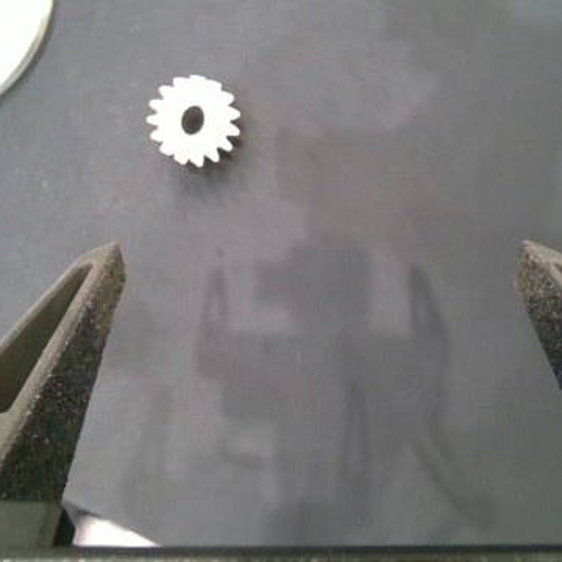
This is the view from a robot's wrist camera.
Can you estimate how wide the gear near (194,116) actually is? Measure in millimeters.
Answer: Roughly 43 millimeters.
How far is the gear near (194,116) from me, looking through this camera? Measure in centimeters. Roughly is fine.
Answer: Roughly 25 centimeters.
